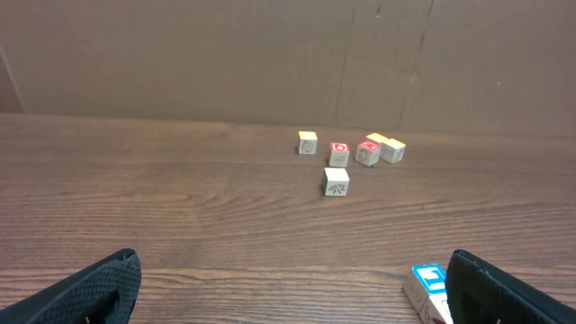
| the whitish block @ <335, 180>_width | 3.5 cm |
